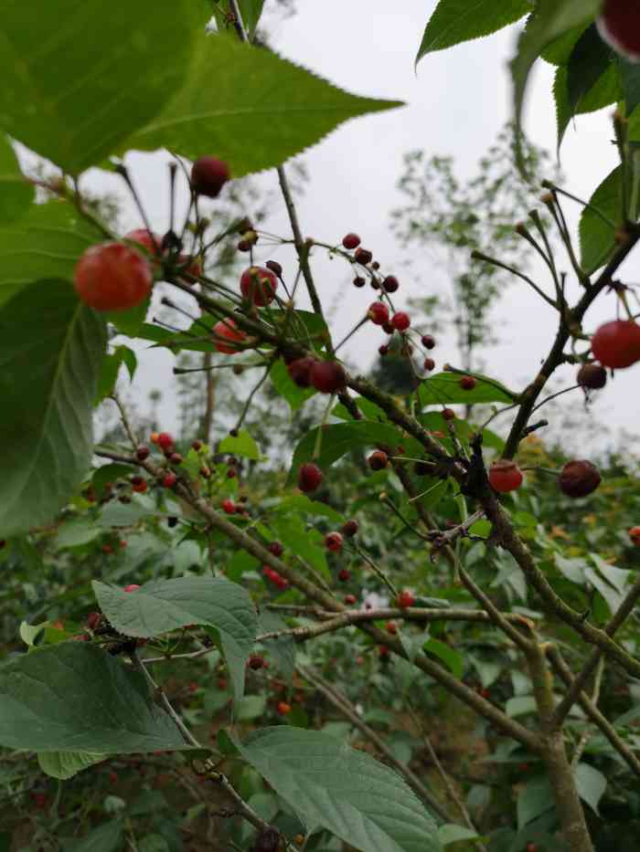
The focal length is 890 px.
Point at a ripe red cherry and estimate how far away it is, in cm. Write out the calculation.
Pixel: (112, 277)
Edges: (73, 275), (153, 279)
Span in pixels = sqrt((153 - 73)^2 + (279 - 275)^2) = 80 px
Actual span: about 1.6 cm
Distance from the camera = focal length * actual span / span in pixels = 890 * 1.6 / 80 = 17.8 cm
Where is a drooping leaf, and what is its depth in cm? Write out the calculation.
Pixel: (248, 106)
Edges: (124, 142), (399, 103)
Span in pixels = sqrt((399 - 124)^2 + (142 - 103)^2) = 278 px
Actual span: about 5.6 cm
Distance from the camera = focal length * actual span / span in pixels = 890 * 5.6 / 278 = 17.9 cm
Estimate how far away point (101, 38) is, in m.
0.149
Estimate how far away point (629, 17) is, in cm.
15.2
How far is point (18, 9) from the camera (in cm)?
14.7
